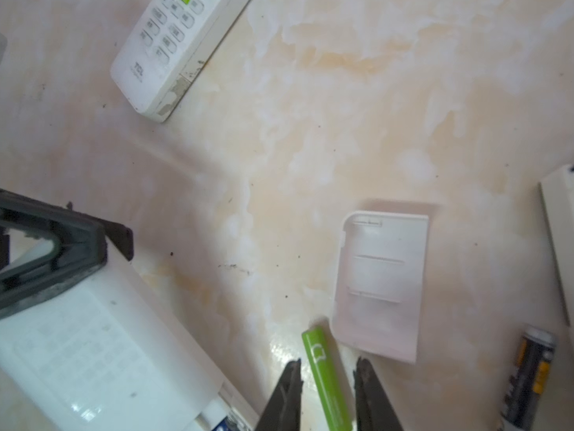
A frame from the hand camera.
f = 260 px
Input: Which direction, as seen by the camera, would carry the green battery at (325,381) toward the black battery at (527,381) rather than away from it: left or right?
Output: right
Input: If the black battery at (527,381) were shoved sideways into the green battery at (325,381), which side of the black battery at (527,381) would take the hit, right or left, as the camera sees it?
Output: left
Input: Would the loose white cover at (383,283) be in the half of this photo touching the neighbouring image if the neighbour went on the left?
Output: no
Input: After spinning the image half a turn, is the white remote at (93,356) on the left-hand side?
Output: no
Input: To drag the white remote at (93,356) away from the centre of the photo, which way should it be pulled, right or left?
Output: left
